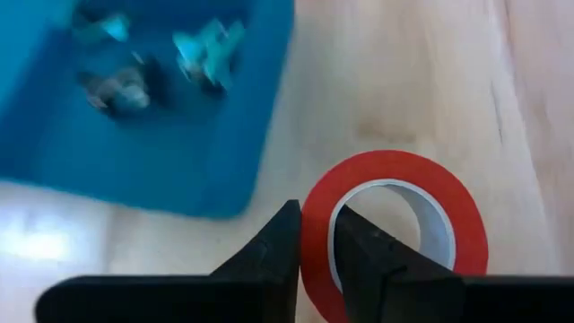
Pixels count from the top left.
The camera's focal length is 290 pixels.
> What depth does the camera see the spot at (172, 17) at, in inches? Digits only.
9.0
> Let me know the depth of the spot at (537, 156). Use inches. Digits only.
5.8
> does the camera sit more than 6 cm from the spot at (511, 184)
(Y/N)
Y
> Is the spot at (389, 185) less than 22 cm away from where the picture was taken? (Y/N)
Y
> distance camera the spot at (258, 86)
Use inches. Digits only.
7.5
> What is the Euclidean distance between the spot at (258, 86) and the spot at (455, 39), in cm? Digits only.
12.7
